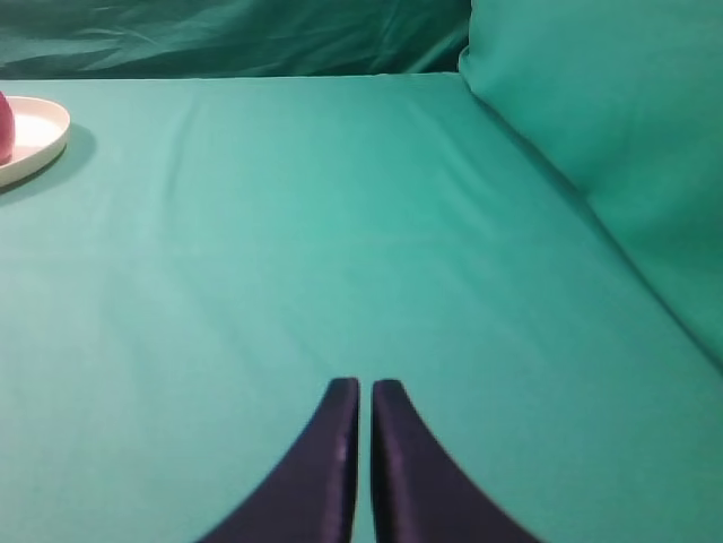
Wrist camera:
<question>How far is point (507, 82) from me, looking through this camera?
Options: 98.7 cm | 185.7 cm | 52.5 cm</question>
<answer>52.5 cm</answer>
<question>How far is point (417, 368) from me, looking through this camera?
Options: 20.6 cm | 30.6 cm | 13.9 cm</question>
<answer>30.6 cm</answer>
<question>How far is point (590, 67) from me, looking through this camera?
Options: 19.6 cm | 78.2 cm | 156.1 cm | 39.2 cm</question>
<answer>39.2 cm</answer>
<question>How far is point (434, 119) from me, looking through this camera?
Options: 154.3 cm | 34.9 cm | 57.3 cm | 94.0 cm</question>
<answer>57.3 cm</answer>
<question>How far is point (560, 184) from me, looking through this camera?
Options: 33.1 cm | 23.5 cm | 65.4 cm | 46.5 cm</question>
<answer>46.5 cm</answer>
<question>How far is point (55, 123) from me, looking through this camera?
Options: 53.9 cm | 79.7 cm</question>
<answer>53.9 cm</answer>
